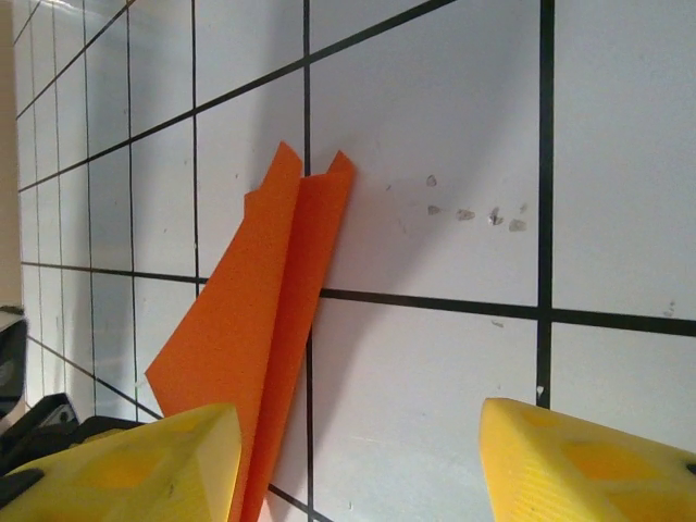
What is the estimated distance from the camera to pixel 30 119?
53.2cm

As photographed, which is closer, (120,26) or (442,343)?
(442,343)

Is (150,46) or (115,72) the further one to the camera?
(115,72)

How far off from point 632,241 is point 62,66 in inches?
20.75

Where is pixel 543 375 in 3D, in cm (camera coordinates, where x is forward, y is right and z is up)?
(12.2, 5.6, -3.2)

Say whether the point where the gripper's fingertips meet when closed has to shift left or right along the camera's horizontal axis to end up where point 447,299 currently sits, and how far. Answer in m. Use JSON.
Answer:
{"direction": "right", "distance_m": 0.031}

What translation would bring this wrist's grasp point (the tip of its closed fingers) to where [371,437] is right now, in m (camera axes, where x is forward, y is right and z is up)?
(0.074, 0.007, -0.033)

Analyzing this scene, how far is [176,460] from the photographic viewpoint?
0.219 ft

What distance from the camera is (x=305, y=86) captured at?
0.187 metres

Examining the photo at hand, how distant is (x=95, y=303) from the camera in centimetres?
38.8

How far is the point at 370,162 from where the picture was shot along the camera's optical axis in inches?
6.41

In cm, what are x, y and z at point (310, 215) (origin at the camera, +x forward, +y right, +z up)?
(18.2, -1.6, 2.1)

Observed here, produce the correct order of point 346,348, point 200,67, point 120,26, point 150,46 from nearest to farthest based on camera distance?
point 346,348, point 200,67, point 150,46, point 120,26

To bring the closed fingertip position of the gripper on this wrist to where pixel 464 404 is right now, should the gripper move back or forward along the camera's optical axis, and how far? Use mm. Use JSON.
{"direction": "forward", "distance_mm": 46}

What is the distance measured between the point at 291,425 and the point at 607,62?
0.182 m

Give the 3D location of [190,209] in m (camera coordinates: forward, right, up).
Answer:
(0.260, -0.095, 0.034)

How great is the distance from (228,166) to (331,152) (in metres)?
0.077

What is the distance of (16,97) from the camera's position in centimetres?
58.7

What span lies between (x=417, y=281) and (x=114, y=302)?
298 mm

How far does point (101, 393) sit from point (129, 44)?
294 mm

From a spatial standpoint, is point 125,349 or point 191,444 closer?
point 191,444

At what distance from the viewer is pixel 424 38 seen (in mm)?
145

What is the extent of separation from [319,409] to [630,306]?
127mm

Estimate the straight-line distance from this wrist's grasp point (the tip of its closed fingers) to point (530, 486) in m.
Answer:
0.037

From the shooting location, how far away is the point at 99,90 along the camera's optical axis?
1.189 feet

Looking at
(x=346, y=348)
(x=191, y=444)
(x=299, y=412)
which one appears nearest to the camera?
(x=191, y=444)

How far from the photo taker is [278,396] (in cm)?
19.7
